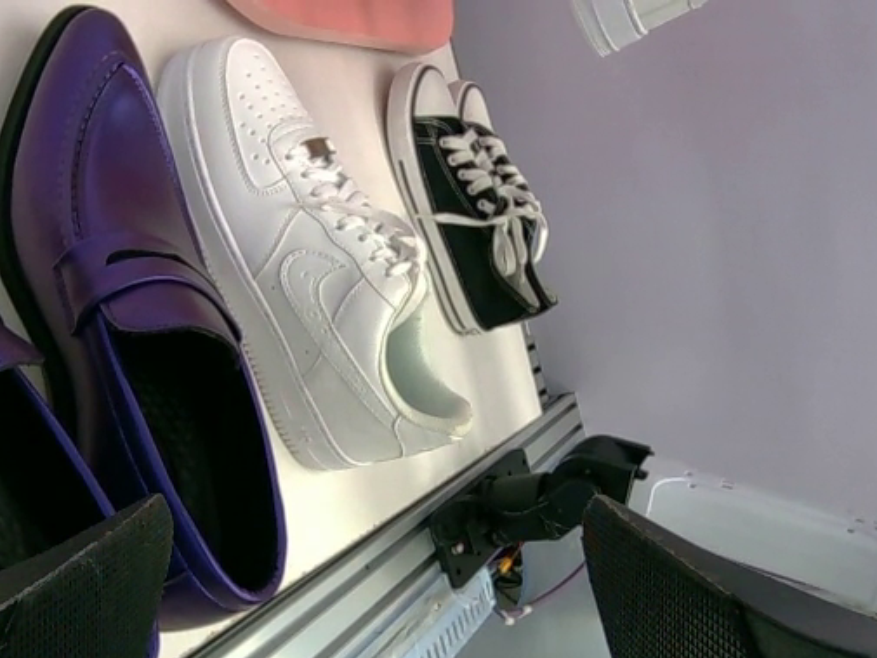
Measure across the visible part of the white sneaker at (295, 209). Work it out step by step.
Actual size ~ 26.9 cm
Endpoints: (225, 40), (398, 457)
Size in pixels = sqrt((398 - 225)**2 + (457 - 40)**2) = 451 px
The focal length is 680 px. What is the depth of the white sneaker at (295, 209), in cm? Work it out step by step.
Depth = focal length * actual size / size in pixels = 680 * 26.9 / 451 = 40.6 cm
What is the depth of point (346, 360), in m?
0.404
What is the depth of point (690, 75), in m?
0.745
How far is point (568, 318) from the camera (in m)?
0.894
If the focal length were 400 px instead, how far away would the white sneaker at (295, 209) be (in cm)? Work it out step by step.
Depth = focal length * actual size / size in pixels = 400 * 26.9 / 451 = 23.9 cm
